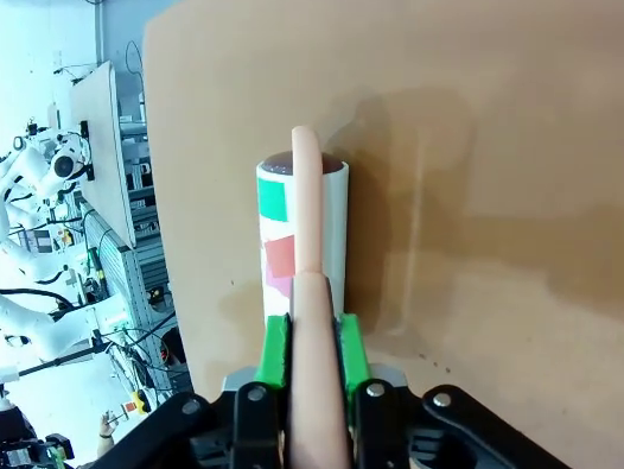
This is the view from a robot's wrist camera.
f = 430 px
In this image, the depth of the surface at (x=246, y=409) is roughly 4 inches.
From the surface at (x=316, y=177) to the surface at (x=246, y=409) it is 4 inches.
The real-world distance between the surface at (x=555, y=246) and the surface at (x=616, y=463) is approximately 4 inches.
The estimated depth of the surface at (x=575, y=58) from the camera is 4 inches.
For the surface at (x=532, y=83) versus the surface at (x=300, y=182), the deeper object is the surface at (x=300, y=182).
